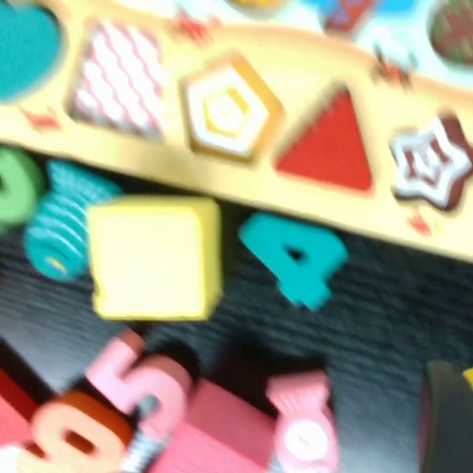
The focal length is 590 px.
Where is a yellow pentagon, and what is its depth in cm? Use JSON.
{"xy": [235, 113], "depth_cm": 20.4}
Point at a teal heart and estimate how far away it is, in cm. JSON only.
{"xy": [30, 30], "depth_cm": 19.9}
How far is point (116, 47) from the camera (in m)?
0.200
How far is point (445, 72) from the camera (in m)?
0.198
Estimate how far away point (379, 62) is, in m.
0.198
